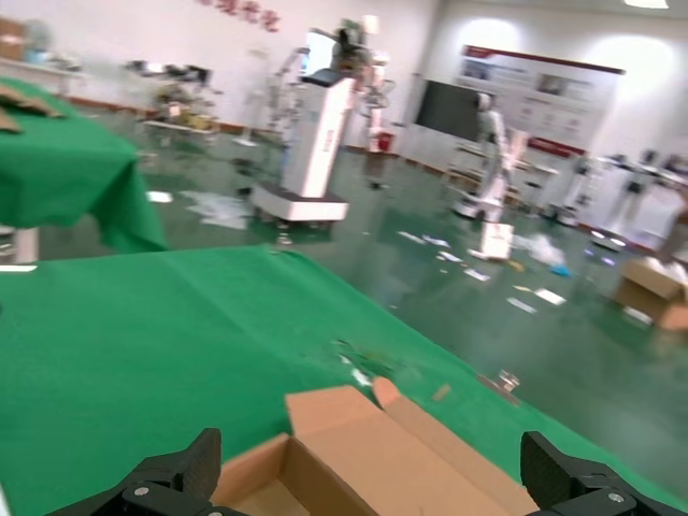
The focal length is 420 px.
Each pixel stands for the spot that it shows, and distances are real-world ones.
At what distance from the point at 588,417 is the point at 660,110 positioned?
5081mm

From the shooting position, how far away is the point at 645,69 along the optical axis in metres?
5.395

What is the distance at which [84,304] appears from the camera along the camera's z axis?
1.831 ft

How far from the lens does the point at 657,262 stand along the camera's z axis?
3655mm

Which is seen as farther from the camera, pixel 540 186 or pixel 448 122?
pixel 448 122

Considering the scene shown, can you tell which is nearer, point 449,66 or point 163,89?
point 163,89

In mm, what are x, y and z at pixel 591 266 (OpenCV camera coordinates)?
(2698, 58, 4594)

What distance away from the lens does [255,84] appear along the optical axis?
577.5 cm

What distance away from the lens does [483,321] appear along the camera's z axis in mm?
2805

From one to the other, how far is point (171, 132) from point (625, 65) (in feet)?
20.030

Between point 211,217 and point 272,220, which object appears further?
point 272,220

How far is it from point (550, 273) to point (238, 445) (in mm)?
4183

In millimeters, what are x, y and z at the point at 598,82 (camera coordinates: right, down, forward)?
(3417, -2423, 5649)

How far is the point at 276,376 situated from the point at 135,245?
107.6 cm

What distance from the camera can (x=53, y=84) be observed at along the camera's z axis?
449.2cm

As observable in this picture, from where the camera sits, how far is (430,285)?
10.373 feet

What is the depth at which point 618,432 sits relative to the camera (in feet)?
6.737
